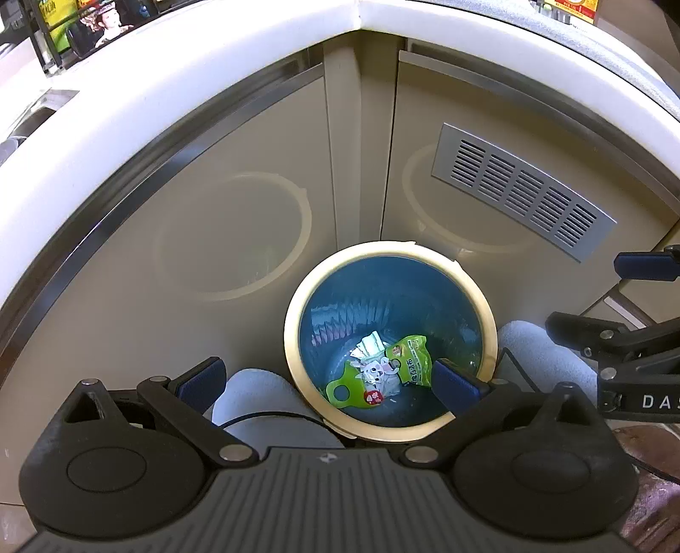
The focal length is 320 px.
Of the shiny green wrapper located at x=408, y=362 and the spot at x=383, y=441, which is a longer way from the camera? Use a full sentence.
Of the pair the shiny green wrapper located at x=408, y=362 and the spot at x=383, y=441, the one farther out is the shiny green wrapper located at x=408, y=362.
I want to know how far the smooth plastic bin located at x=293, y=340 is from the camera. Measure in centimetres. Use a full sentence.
From the lens, the smooth plastic bin located at x=293, y=340 is about 39.6 centimeters away.
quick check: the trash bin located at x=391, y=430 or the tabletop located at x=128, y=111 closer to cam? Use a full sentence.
Out of the trash bin located at x=391, y=430 and the tabletop located at x=128, y=111, closest to the camera is the tabletop.
